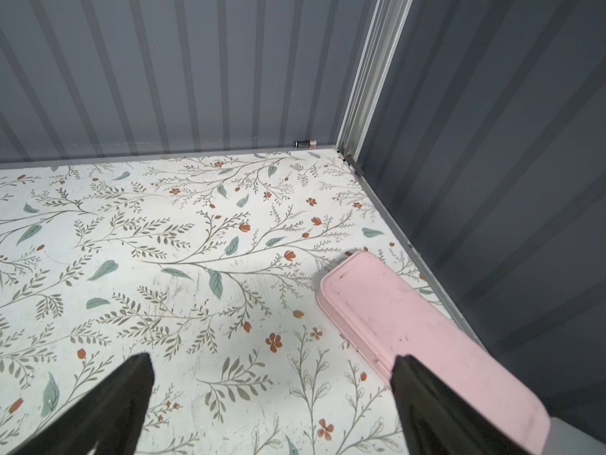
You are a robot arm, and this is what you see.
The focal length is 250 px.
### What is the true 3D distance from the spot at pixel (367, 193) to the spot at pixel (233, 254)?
Approximately 263 mm.

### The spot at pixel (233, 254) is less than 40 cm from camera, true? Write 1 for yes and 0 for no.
1

